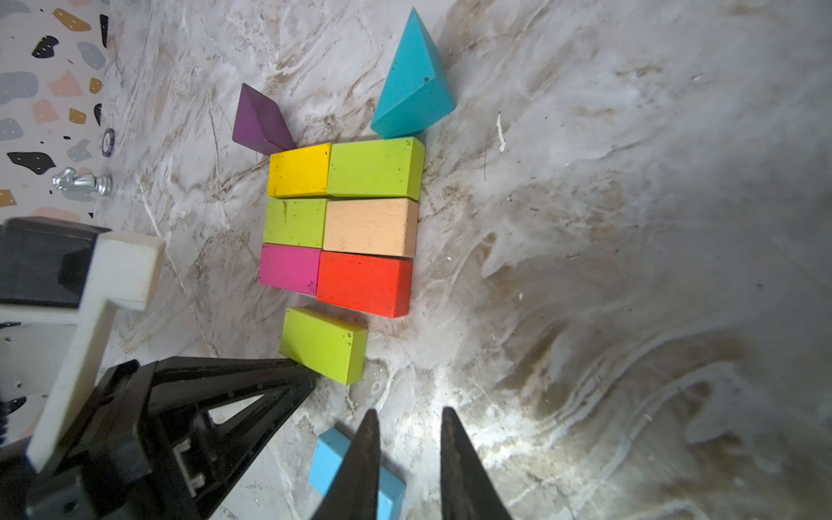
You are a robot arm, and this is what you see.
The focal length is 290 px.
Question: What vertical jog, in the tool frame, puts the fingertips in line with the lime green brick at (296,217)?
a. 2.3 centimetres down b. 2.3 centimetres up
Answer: b. 2.3 centimetres up

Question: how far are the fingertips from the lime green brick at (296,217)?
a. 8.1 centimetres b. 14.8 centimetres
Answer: b. 14.8 centimetres

